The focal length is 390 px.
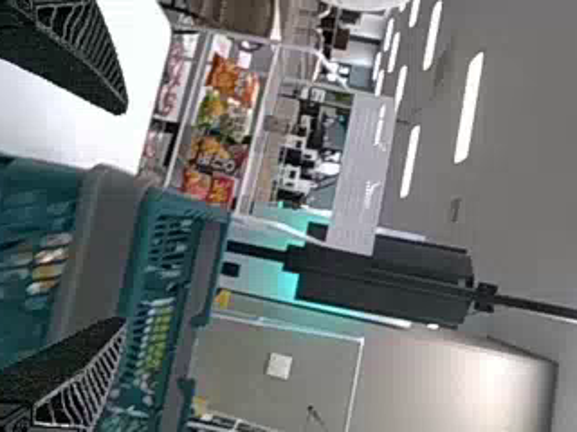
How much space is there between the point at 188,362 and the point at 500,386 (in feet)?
7.308

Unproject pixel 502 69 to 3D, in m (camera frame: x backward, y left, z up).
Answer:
(-3.782, -2.078, 1.431)

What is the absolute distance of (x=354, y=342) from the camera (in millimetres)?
2252

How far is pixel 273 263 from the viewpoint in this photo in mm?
2360

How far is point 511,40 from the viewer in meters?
3.741

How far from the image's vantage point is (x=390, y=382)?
2.220 meters

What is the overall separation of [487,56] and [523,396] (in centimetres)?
350.9

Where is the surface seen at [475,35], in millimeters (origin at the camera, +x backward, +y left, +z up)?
(-4705, -2261, 2198)

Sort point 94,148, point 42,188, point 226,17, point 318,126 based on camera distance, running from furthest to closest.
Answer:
point 318,126 → point 226,17 → point 94,148 → point 42,188

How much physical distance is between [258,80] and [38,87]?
4.299ft

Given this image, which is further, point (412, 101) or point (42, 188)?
point (412, 101)

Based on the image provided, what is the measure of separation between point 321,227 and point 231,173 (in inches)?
18.62

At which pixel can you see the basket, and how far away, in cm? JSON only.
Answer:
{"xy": [110, 261], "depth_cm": 29.9}

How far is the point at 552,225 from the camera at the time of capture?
8.227ft

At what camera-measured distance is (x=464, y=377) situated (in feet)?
7.241

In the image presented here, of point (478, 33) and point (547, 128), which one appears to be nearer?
point (547, 128)

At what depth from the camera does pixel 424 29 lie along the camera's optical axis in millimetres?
6779

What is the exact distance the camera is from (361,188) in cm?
162.9
